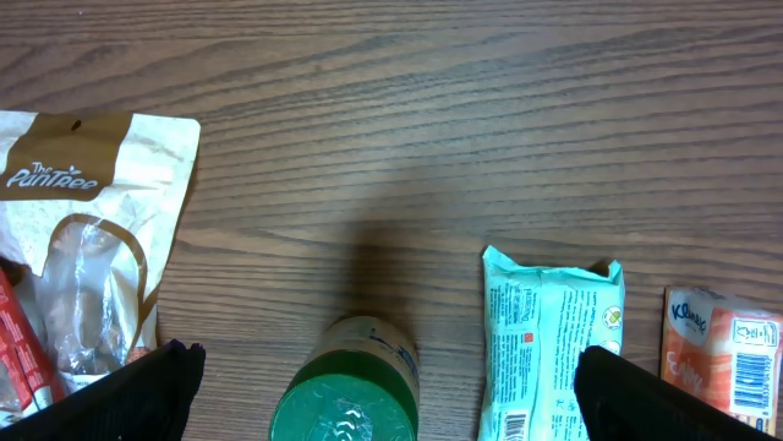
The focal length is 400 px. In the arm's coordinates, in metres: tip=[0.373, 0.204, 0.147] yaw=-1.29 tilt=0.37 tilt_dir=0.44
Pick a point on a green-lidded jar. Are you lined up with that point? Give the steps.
Green-lidded jar: pixel (349, 402)
Going straight down, the gripper lands at: (403, 259)
Error right in the picture ≈ -0.020 m
Error up in the picture ≈ -0.045 m
Picture right, in the arm's axes = (cos(yaw), sin(yaw)) = (cos(-1.29), sin(-1.29)) = (0.277, -0.961)
Picture up, in the arm's axes = (-sin(yaw), cos(yaw)) = (0.961, 0.277)
Move = error right × picture right + error up × picture up = -0.020 × (0.277, -0.961) + (-0.045) × (0.961, 0.277) = (-0.049, 0.007) m
Goal = tip + move = (0.373, 0.204) + (-0.049, 0.007) = (0.324, 0.211) m
Distance to move = √((-0.049)² + 0.007²) = 0.049 m
Lined up (within 0.02 m)? 0.049 ≥ 0.02, so no
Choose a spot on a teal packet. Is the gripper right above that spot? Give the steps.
Teal packet: pixel (553, 306)
Going straight down, the gripper lands at: (403, 259)
Error right in the picture ≈ 0.083 m
Error up in the picture ≈ -0.020 m
Picture right, in the arm's axes = (cos(yaw), sin(yaw)) = (cos(-1.29), sin(-1.29)) = (0.277, -0.961)
Picture up, in the arm's axes = (-sin(yaw), cos(yaw)) = (0.961, 0.277)
Move = error right × picture right + error up × picture up = 0.083 × (0.277, -0.961) + (-0.020) × (0.961, 0.277) = (0.004, -0.085) m
Goal = tip + move = (0.373, 0.204) + (0.004, -0.085) = (0.377, 0.119) m
Distance to move = √(0.004² + (-0.085)²) = 0.085 m
Lined up (within 0.02 m)? 0.085 ≥ 0.02, so no
